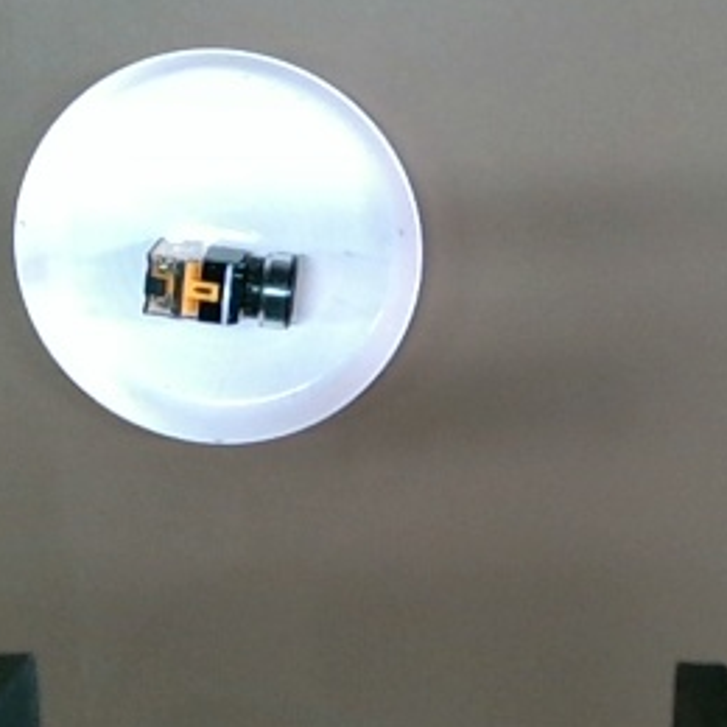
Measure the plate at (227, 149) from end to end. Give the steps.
Physical span ≈ 18.5 cm
Endpoints: (15, 246), (420, 246)
Apparent span = 420 − 15 = 405 px
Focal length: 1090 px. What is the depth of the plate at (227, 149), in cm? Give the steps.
Depth = focal length × physical span ÷ apparent span = 1090 × 18.5 ÷ 405 = 49.8 cm
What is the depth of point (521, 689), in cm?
57.9
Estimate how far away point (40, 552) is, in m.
0.546
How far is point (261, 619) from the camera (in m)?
0.561
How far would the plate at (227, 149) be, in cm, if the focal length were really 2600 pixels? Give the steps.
Depth = focal length × physical span ÷ apparent span = 2600 × 18.5 ÷ 405 = 118.8 cm
